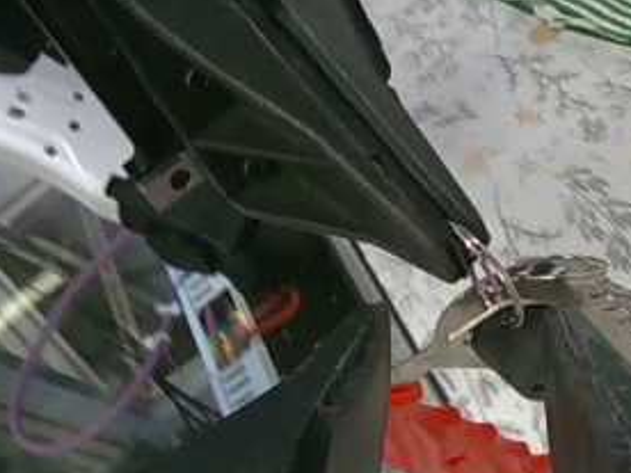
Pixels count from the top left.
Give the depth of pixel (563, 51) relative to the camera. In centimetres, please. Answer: 58.3 cm
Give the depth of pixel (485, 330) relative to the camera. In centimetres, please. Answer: 19.6 cm
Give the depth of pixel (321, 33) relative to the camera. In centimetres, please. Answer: 19.7 cm
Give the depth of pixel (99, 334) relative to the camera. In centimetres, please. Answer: 71.8 cm
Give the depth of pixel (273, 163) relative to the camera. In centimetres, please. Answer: 24.1 cm
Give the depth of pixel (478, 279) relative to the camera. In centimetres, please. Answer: 19.4 cm
